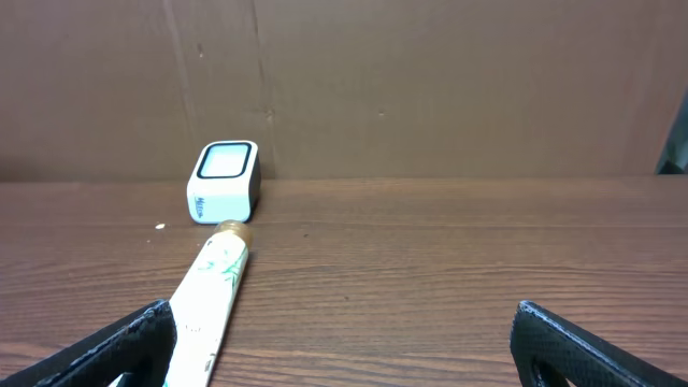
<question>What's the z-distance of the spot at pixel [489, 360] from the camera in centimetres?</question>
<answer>28.8 cm.</answer>
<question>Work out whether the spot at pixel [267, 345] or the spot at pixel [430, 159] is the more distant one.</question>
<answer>The spot at pixel [430, 159].</answer>
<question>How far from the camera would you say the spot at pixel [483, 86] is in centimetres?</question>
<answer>55.8 cm.</answer>
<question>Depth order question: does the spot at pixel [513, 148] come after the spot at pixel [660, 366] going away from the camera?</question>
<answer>Yes.</answer>
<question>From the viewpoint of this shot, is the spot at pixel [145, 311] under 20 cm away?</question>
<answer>Yes.</answer>
